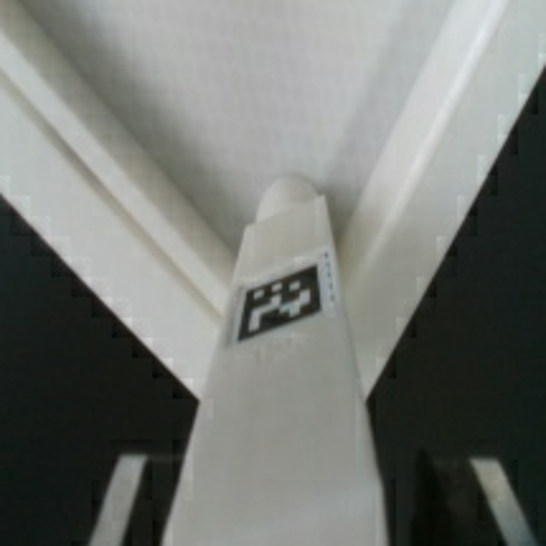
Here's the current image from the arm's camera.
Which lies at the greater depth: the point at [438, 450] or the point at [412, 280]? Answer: point at [438, 450]
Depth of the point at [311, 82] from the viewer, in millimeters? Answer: 170
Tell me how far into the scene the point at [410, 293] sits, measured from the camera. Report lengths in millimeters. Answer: 164
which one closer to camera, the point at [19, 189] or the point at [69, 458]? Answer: point at [19, 189]
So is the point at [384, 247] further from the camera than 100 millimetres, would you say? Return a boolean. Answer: true
